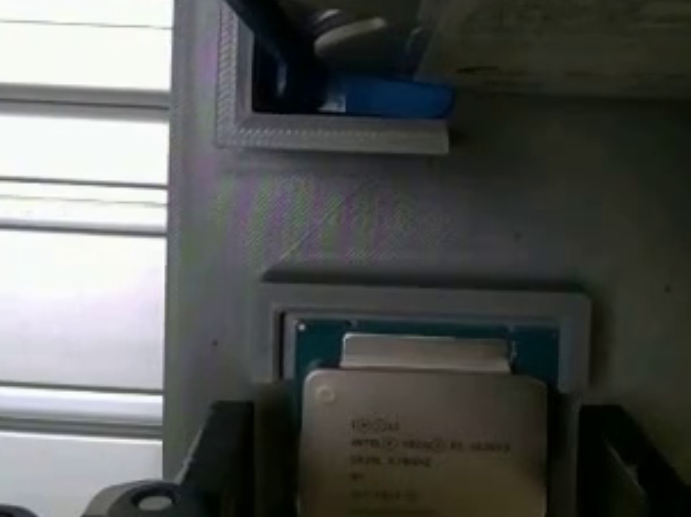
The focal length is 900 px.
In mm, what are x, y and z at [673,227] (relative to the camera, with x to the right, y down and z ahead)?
(59, -6, 161)

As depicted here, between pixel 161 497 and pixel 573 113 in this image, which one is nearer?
pixel 161 497

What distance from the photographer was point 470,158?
0.525ft

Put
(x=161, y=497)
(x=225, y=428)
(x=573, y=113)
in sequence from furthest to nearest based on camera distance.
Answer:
(x=573, y=113) → (x=225, y=428) → (x=161, y=497)

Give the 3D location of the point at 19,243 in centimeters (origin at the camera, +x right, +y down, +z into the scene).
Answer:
(-6.2, -0.3, 17.1)

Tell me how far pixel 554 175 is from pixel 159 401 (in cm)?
8.5

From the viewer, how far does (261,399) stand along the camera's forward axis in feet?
0.53

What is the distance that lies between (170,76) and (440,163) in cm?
5.1

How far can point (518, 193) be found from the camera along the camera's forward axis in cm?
16.1

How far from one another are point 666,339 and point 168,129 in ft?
0.32

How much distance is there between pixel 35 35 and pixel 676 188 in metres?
0.12

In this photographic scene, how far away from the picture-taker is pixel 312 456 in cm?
15.3

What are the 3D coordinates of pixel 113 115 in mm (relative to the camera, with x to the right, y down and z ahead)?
(-43, -27, 166)

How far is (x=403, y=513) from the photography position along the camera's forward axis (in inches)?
6.07

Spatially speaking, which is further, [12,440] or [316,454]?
[12,440]

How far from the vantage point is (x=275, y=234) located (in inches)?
6.38

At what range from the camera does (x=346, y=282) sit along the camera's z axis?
6.39 inches

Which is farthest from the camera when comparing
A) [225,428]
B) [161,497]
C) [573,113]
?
[573,113]

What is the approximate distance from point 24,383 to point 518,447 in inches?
3.66

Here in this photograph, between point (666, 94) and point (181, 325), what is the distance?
0.307 feet

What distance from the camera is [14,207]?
0.17 m

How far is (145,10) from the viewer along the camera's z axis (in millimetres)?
164

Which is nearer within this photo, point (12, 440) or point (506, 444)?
point (506, 444)
